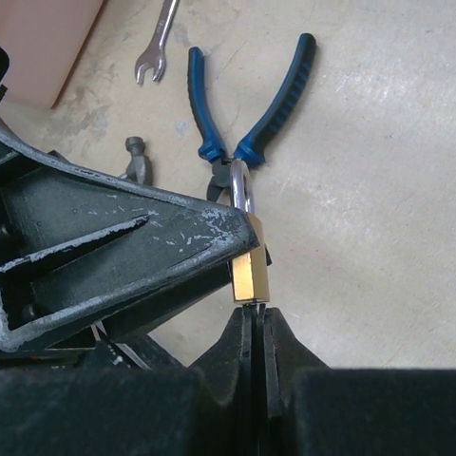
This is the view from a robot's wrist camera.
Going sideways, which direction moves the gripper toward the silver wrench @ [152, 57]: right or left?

left

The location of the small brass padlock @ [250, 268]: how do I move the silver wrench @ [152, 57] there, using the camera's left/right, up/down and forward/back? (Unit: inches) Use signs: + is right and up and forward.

4.1, -7.2, -10.3

